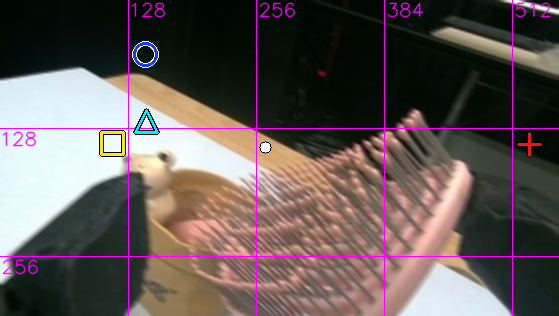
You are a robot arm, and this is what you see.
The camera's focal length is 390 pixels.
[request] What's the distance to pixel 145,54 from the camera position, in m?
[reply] 1.39
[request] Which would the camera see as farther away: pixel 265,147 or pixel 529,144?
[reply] pixel 529,144
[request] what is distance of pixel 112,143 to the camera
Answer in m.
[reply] 0.40
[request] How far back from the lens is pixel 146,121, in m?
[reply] 0.46
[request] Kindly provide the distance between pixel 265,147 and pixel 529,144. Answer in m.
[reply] 1.39
